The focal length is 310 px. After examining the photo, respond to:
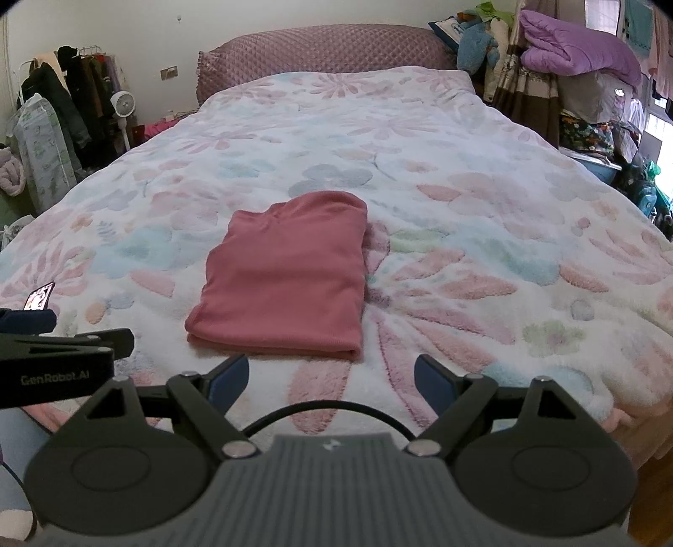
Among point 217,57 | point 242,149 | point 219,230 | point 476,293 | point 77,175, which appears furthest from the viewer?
point 217,57

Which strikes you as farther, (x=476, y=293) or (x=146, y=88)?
(x=146, y=88)

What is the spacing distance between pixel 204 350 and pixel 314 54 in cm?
211.5

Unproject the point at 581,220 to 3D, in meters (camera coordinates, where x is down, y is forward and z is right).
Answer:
(-0.126, 0.473, 0.497)

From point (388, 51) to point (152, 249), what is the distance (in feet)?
6.578

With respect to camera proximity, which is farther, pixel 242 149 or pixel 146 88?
pixel 146 88

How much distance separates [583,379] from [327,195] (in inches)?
15.18

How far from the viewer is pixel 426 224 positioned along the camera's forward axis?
1.528 feet

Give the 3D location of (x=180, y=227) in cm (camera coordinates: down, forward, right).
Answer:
(-9.7, 49.6, -26.4)

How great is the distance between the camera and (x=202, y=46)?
181.5 centimetres

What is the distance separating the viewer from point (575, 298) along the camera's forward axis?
31.2cm

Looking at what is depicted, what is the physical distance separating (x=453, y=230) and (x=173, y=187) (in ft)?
2.022

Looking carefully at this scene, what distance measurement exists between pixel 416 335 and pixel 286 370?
0.420 feet

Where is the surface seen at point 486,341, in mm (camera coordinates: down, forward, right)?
(58, 284, 153)

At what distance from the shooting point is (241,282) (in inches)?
13.25

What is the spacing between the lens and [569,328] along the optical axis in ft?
0.897

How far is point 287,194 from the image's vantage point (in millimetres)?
597

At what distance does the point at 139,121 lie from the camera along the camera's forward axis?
220.8cm

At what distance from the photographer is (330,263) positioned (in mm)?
346

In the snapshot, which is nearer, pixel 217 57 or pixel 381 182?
pixel 381 182

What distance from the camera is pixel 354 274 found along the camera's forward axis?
0.343 m

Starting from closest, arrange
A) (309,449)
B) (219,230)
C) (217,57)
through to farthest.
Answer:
(309,449), (219,230), (217,57)

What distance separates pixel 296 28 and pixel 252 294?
2256 millimetres
